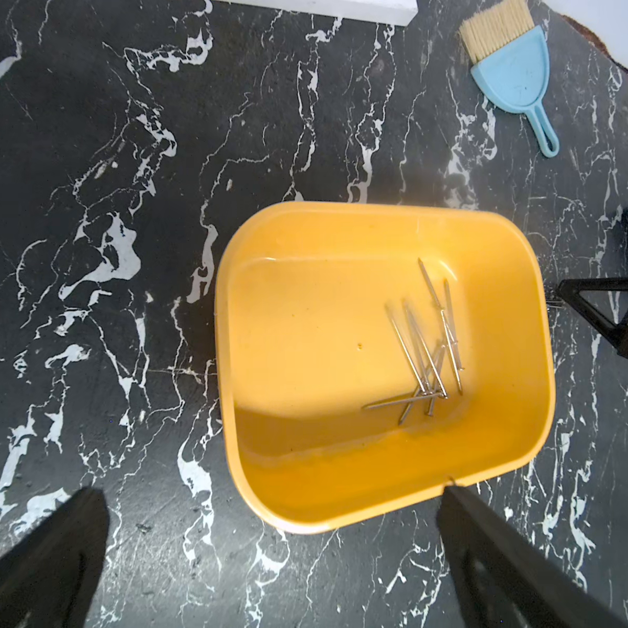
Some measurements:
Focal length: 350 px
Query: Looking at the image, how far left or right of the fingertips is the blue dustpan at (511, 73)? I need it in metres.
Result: right 0.242 m
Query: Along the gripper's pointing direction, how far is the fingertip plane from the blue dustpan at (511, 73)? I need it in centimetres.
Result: approximately 35.7 cm
